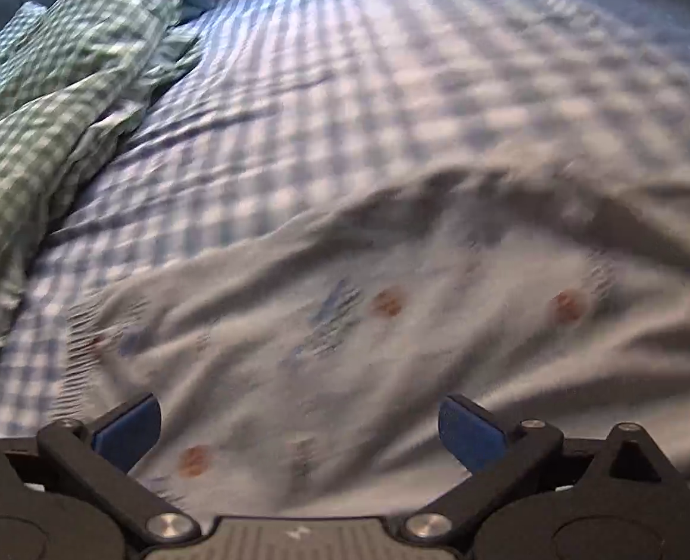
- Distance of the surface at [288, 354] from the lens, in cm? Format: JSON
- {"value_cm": 24.3}
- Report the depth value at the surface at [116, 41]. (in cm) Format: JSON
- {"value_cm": 45.4}
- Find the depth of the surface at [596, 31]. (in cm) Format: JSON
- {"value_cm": 40.3}
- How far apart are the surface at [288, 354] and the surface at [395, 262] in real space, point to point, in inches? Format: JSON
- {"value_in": 3.2}
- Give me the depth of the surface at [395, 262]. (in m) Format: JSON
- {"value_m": 0.259}
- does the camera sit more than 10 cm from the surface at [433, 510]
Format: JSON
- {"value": false}
